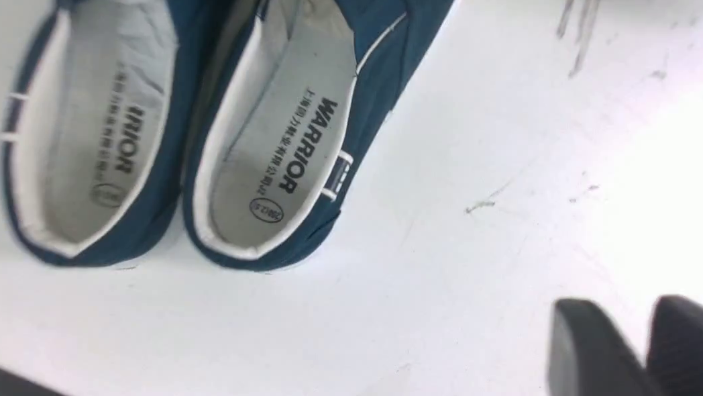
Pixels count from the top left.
Estimate the camera's range to the spot at x=407, y=170. A rough figure will do. 33 cm or so.
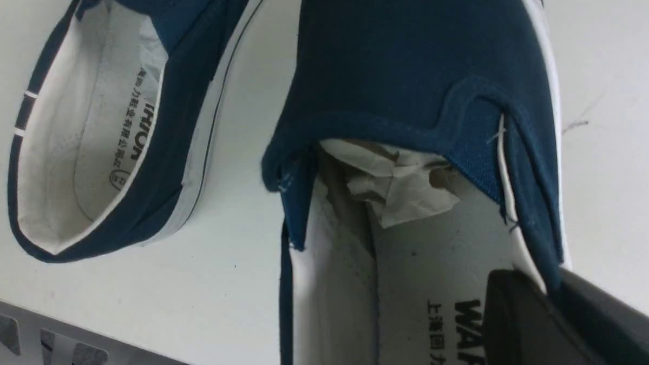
Estimate the camera's range to the spot at x=245, y=127. A rough figure will do. 28 cm or so.
